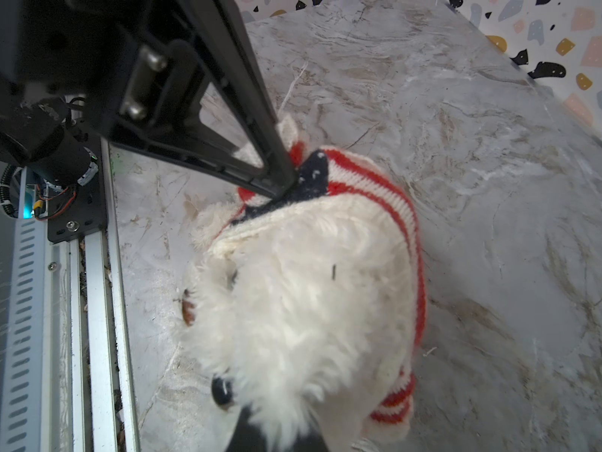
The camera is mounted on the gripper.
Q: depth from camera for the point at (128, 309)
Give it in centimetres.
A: 27.9
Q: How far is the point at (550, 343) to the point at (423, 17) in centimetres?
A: 57.0
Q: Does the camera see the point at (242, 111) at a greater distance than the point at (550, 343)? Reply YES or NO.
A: NO
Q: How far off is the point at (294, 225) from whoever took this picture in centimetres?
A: 9.7
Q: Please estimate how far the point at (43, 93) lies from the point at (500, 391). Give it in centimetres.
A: 40.7
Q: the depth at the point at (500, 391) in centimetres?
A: 28.3
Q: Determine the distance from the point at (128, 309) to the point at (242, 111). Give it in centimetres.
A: 28.8
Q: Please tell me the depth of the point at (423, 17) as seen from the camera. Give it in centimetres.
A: 54.3
